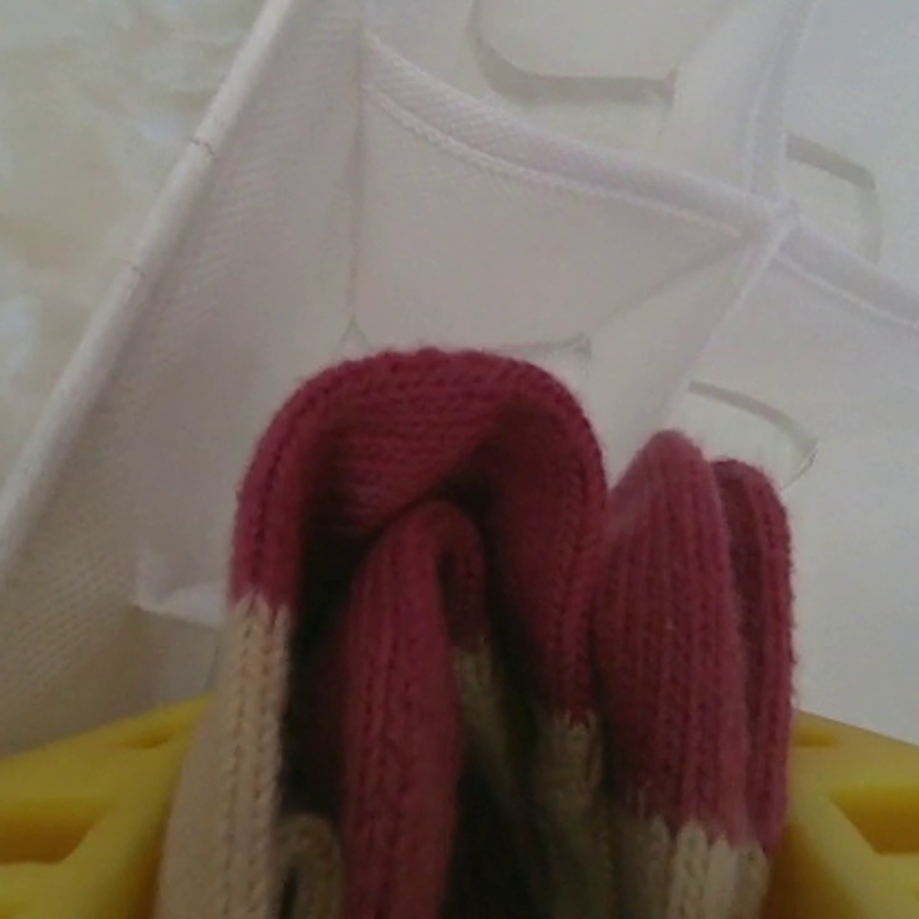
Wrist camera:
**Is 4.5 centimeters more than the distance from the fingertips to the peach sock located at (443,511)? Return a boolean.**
true

